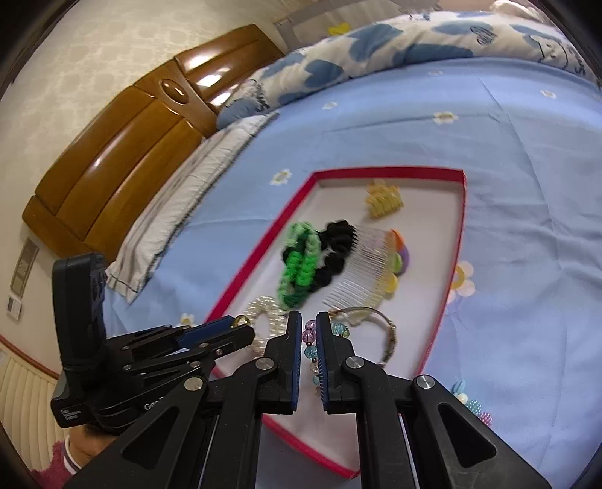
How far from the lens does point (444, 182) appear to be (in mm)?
215

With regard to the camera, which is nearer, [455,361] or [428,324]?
[455,361]

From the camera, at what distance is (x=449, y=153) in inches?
9.46

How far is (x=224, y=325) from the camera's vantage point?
0.648ft

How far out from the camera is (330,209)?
0.959ft

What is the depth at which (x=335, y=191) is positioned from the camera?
309 mm

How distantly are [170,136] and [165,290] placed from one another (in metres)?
0.798

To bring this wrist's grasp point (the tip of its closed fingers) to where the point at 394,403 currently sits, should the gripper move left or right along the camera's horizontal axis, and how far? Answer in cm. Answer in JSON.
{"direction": "right", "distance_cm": 2.5}

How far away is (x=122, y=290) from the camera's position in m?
0.490

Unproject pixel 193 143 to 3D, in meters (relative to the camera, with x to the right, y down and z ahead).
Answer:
(-0.516, -0.525, 0.875)

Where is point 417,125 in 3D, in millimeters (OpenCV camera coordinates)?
(184, -219, 305)

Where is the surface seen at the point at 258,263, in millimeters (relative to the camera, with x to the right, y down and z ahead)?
(-58, 6, 276)

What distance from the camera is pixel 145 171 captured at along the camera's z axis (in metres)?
0.742

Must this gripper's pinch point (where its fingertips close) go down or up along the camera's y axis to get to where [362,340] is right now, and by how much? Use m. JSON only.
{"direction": "down", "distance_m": 0.030}

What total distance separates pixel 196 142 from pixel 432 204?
40.97 inches

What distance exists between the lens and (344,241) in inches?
8.80

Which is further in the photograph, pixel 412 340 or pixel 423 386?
pixel 412 340

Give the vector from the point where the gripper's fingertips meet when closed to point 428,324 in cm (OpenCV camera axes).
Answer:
(9.2, 1.4, 2.5)

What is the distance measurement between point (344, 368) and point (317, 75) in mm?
863

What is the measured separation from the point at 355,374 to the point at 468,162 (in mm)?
284

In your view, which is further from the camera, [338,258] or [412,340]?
[338,258]

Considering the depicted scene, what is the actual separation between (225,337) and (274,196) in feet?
0.886

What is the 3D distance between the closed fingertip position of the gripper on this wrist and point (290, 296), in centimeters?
8.7

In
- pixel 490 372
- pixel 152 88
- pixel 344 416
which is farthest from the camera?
pixel 152 88

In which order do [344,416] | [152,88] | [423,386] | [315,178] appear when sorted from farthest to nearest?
[152,88] → [315,178] → [344,416] → [423,386]

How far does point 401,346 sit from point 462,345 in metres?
0.048

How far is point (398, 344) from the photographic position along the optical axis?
0.158 meters
